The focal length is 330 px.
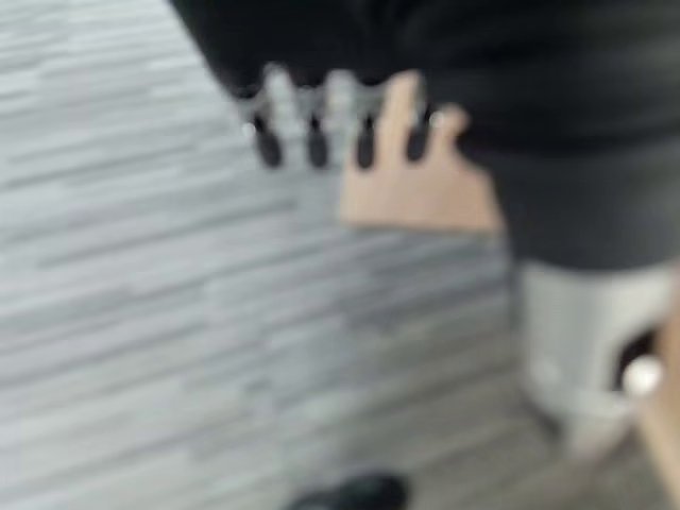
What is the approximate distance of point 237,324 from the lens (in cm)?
50.8

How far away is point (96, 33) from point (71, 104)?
11.23 inches

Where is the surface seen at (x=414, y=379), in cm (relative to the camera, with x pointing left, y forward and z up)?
(-10.2, 49.2, -15.7)

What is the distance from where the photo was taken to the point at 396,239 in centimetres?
58.3

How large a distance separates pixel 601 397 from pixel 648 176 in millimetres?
124

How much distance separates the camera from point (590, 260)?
0.125m

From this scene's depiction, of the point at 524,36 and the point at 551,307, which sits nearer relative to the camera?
the point at 524,36

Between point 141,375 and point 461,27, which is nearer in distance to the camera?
point 461,27

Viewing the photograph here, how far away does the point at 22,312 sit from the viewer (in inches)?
20.19

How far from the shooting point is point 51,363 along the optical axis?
0.477 m

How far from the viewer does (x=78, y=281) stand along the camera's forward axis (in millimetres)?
540

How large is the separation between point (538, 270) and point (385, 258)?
0.429 metres

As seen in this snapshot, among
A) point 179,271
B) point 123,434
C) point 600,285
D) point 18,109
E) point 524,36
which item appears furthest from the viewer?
point 18,109

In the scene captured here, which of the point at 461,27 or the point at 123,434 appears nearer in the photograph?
the point at 461,27

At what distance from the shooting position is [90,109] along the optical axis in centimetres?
73.5

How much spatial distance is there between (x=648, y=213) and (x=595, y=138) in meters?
0.035

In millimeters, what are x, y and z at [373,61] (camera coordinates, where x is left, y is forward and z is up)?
(-7, 84, 54)

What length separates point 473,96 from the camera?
0.313ft

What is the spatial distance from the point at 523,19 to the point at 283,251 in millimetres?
511

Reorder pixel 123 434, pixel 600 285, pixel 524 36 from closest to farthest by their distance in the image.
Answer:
1. pixel 524 36
2. pixel 600 285
3. pixel 123 434

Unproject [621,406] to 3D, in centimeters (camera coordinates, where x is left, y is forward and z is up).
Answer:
(-14.3, 17.2, -6.9)

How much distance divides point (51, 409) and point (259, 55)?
0.577 meters

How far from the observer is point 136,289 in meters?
0.533
